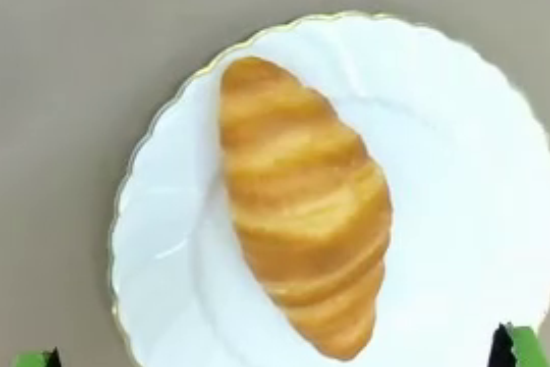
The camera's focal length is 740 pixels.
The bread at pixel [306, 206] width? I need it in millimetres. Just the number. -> 67
